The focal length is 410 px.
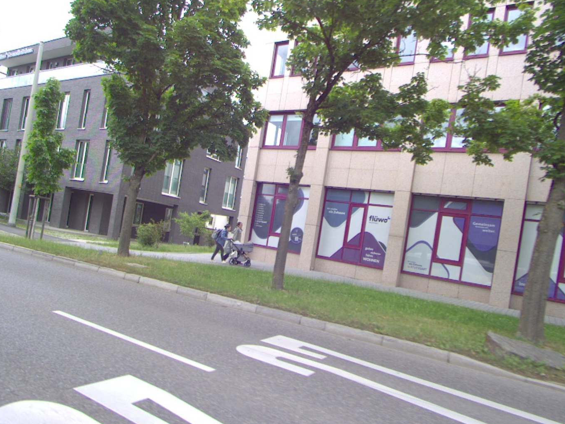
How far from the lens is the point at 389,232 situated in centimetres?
1636

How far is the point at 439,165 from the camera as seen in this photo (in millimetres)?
15415

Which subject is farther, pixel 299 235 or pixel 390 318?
pixel 299 235

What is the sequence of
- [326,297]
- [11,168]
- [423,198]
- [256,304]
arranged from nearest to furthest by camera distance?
1. [256,304]
2. [326,297]
3. [423,198]
4. [11,168]

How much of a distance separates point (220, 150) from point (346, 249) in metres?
7.23

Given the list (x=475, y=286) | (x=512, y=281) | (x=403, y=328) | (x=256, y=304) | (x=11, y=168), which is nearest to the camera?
(x=403, y=328)

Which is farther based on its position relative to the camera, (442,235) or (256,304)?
(442,235)

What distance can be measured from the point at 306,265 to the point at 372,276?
2870 mm

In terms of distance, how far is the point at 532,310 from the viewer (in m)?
7.70

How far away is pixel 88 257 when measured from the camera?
1145 cm

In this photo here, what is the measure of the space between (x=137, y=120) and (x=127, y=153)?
3.41 ft

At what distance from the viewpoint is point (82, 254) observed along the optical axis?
11864mm

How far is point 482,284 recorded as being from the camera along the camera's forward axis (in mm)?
14355

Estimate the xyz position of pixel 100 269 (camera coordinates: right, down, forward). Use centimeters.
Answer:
(-458, 139, 1015)

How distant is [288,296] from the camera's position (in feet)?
29.5

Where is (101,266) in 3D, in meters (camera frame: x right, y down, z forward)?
(-4.63, 1.34, 10.27)

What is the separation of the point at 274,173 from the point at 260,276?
831 cm

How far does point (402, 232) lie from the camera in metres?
15.7

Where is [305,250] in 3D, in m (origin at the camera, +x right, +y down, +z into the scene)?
(0.98, 1.63, 17.80)

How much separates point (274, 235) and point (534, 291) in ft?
41.4

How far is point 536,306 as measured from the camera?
7.67 meters

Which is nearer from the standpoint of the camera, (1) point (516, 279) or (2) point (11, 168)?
(1) point (516, 279)

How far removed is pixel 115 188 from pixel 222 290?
19.4 metres
